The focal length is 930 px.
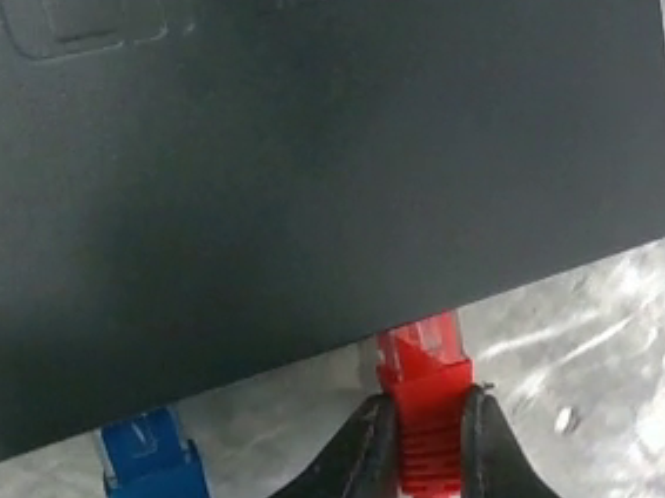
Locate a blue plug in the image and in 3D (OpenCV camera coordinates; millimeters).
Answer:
(153, 473), at (-25, 32, 135)

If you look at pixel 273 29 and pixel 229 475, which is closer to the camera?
pixel 273 29

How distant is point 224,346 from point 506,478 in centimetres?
4.1

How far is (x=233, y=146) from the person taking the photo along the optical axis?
0.383 ft

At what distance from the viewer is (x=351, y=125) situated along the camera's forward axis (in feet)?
0.395

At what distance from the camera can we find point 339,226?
0.404 ft

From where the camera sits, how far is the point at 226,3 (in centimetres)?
11.3

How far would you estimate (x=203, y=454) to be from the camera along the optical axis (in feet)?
0.492

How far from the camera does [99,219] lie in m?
0.114

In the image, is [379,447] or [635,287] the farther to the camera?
[635,287]

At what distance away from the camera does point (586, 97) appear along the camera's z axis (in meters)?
0.129

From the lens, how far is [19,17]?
107 millimetres

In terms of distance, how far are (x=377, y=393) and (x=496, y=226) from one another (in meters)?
0.033

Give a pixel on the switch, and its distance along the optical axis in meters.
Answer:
[160, 45], 0.112 meters

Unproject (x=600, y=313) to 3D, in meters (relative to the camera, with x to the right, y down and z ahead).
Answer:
(0.049, 0.012, 0.166)

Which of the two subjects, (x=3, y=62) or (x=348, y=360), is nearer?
(x=3, y=62)

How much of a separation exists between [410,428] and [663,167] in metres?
0.057

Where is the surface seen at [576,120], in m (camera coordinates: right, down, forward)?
(0.035, -0.018, 0.130)

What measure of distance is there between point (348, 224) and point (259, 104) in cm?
1.9
